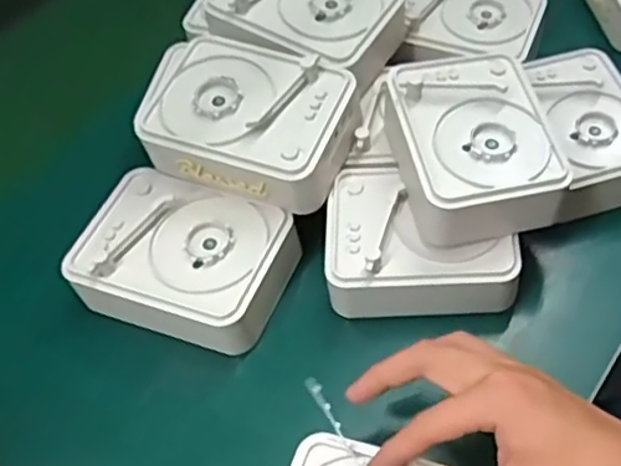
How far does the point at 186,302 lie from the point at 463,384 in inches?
7.34

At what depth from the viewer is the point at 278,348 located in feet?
1.623

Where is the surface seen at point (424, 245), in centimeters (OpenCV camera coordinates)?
(7.3, 0.8, 46.3)

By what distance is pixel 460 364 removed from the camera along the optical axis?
37.1 cm

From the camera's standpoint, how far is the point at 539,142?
0.448 meters

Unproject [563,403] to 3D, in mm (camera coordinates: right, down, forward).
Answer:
(122, 83, 336)

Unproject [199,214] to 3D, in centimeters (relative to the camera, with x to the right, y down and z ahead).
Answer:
(-7.1, -1.2, 50.1)

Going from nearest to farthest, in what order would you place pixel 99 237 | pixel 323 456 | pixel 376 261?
pixel 323 456 < pixel 376 261 < pixel 99 237

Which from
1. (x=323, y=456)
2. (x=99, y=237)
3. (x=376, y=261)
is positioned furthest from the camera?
(x=99, y=237)

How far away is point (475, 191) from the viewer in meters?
0.426

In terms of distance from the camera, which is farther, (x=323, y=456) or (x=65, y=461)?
(x=65, y=461)

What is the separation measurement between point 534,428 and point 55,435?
306 millimetres

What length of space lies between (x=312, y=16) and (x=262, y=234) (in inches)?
6.49

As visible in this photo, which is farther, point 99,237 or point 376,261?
point 99,237

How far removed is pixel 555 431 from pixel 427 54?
13.87 inches

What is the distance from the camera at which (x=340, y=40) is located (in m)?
0.517

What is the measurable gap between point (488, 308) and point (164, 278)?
208 mm

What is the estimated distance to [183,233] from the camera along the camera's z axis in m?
0.494

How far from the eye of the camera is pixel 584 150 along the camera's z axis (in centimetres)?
49.2

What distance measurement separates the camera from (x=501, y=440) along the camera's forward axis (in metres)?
0.337

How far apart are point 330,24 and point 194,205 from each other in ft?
0.527

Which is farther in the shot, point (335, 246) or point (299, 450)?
point (335, 246)

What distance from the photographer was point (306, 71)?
0.495 meters
